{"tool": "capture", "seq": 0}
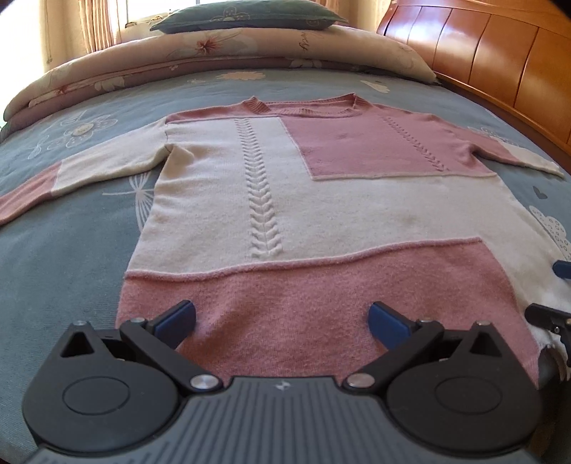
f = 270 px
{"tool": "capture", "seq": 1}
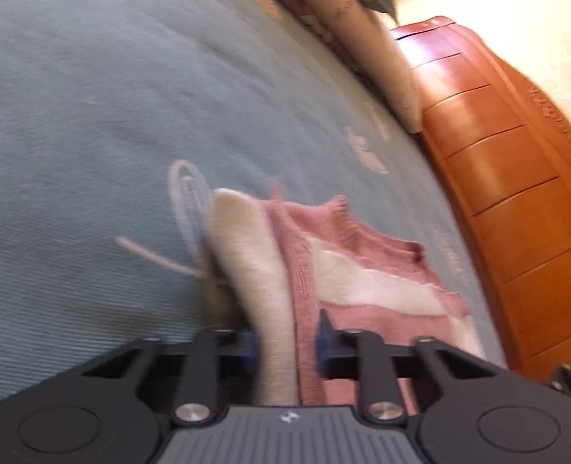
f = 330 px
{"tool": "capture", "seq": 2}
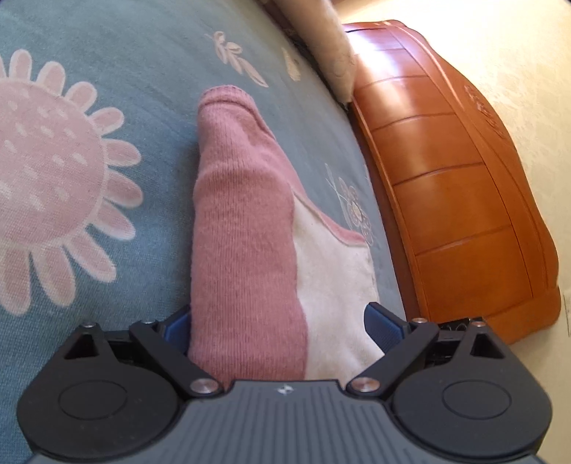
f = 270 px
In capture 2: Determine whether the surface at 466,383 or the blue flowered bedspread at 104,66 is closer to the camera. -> The surface at 466,383.
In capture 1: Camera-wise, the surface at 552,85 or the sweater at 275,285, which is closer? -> The sweater at 275,285.
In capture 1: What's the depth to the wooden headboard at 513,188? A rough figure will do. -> 0.95m.
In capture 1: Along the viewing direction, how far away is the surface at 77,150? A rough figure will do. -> 0.11m.
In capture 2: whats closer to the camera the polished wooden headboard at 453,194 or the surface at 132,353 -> The surface at 132,353.
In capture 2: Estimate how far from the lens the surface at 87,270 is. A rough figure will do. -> 0.10m.
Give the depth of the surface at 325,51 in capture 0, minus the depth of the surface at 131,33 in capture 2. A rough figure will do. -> 0.61m.
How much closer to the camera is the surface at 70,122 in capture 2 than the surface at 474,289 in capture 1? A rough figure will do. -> 0.68m.
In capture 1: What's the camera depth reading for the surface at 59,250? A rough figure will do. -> 0.09m.
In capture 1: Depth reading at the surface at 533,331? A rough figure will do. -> 0.77m.
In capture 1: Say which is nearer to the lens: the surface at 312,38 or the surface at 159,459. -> The surface at 159,459.
